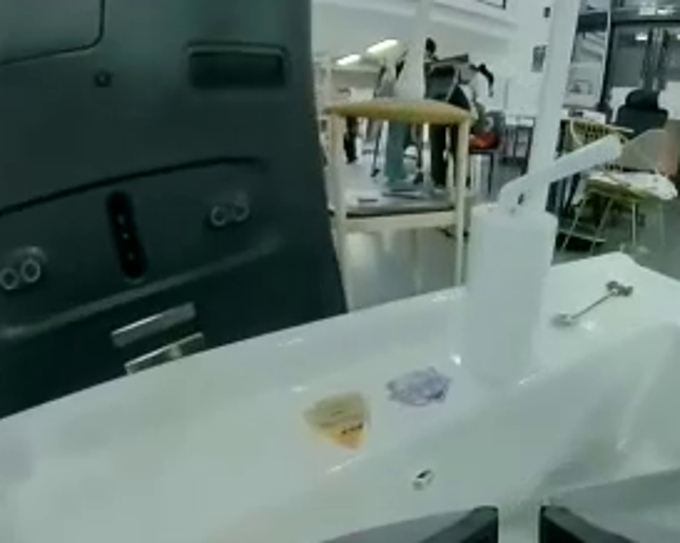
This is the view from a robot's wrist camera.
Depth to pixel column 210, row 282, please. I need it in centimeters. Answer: 49.4 cm from the camera.
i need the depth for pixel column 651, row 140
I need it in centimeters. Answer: Its depth is about 171.0 cm.
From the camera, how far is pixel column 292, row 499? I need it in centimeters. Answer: Close to 18.5 cm.
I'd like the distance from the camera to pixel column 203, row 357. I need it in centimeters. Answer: It's about 25.5 cm away.
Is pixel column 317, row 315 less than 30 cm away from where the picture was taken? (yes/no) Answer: No
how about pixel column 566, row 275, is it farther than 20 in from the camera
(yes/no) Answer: No
